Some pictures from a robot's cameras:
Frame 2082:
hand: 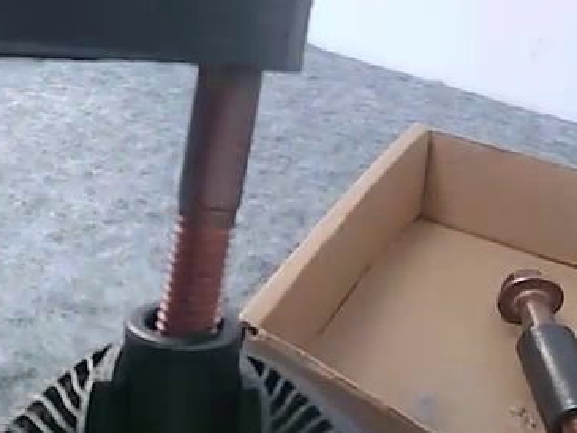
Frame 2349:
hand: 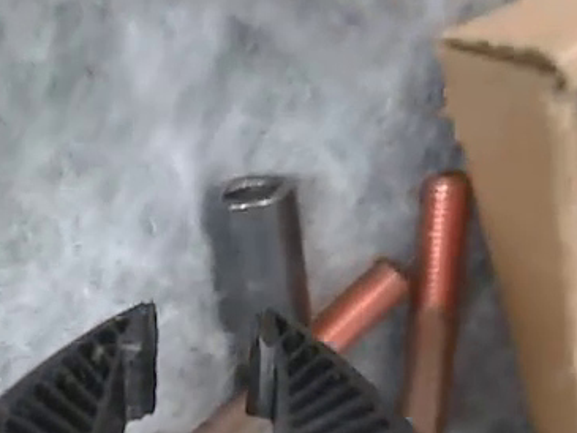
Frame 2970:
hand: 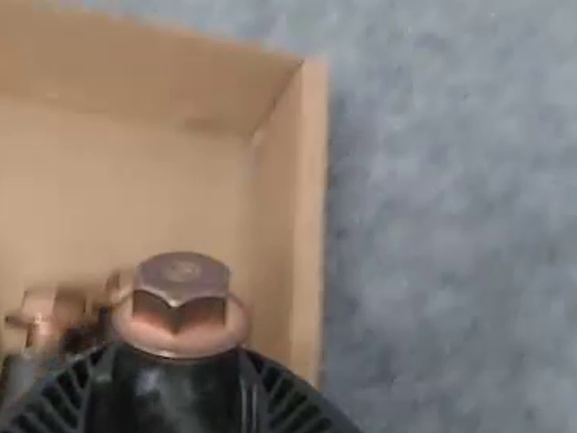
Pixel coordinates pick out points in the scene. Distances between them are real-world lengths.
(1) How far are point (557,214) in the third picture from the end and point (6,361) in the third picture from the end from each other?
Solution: 8.0 inches
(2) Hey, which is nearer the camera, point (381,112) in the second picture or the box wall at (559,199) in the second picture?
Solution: The box wall at (559,199) in the second picture
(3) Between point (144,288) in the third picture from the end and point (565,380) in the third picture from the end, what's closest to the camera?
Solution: Point (565,380) in the third picture from the end
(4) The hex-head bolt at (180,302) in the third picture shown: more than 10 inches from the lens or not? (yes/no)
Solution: No
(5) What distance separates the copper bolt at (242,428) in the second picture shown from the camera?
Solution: 6.2 inches
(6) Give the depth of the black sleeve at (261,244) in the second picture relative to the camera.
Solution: 5.4 inches
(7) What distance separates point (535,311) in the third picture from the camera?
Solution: 7.7 inches
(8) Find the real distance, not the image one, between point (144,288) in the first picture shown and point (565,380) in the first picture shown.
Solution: 5.3 inches
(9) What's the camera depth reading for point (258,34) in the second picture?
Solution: 5.5 inches
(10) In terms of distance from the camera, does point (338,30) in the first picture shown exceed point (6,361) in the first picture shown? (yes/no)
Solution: Yes
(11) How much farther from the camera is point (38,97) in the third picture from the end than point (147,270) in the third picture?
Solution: 9.8 inches
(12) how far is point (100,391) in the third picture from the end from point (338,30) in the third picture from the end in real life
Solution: 15.4 inches
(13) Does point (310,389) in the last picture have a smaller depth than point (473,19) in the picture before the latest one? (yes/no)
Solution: Yes
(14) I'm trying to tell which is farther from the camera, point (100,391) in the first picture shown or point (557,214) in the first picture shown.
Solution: Point (557,214) in the first picture shown
